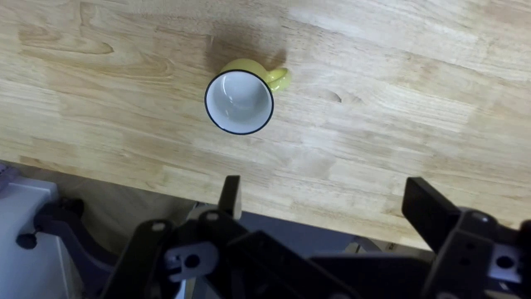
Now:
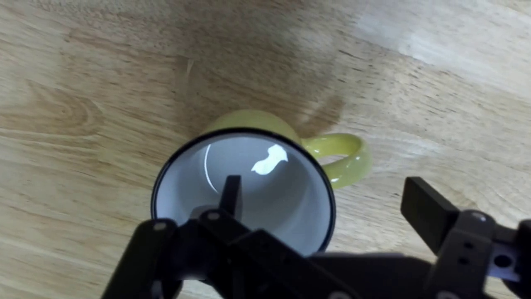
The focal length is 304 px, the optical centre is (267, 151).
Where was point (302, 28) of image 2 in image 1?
[263, 16]
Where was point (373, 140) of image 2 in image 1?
[303, 69]
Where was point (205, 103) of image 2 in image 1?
[220, 56]
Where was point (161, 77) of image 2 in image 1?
[199, 45]
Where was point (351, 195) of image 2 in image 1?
[296, 98]
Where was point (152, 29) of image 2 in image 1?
[193, 23]
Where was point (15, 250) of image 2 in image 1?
[138, 135]
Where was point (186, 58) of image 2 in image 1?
[210, 35]
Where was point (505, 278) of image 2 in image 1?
on the gripper
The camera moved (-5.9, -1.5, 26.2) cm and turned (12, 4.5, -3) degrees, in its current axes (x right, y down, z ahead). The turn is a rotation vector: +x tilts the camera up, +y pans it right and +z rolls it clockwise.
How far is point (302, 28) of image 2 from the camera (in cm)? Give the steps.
Match in image 1: (263, 16)
Lens distortion: small
Corrected for the turn = (263, 16) rotated by (-12, -4.5, 3) degrees = (245, 86)
Shift in y = 86 - 28 = 58 px
Pixels from centre = 86 - 151 = -65 px
Depth = (focal length * move down - pixels from centre * move ahead) / shift = (304 * (-1.5) - (-65) * 26.2) / 58 = (-456 - (-1703)) / 58 = 1247 / 58 = 21.5 cm
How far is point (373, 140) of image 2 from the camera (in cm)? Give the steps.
Match in image 1: (303, 69)
Lens distortion: small
Corrected for the turn = (303, 69) rotated by (-12, -4.5, 3) degrees = (281, 136)
Shift in x = 281 - 373 = -92 px
Pixels from centre = 281 - 267 = 14 px
Depth = (focal length * move right - pixels from centre * move ahead) / shift = (304 * (-5.9) - 14 * 26.2) / (-92) = (-1793.6 - 366.8) / (-92) = -2160.4 / (-92) = 23.5 cm
